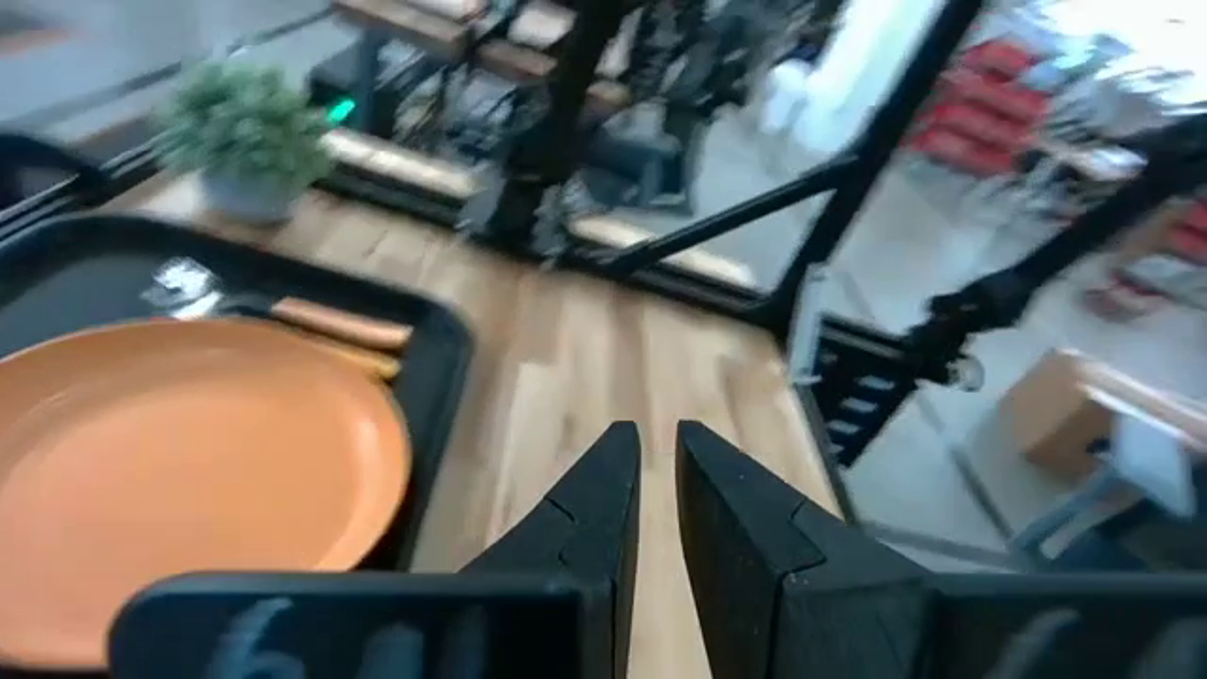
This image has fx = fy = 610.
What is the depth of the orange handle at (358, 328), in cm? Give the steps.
Physical size: about 11.3 cm
Endpoints: (272, 308), (405, 340)
Size in the image = sqrt((405 - 272)^2 + (340 - 308)^2) = 137 px
Depth = focal length * physical size / size in the image = 610 * 11.3 / 137 = 50.3 cm
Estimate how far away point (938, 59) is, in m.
0.603
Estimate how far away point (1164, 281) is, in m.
4.219
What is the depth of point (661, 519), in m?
0.486
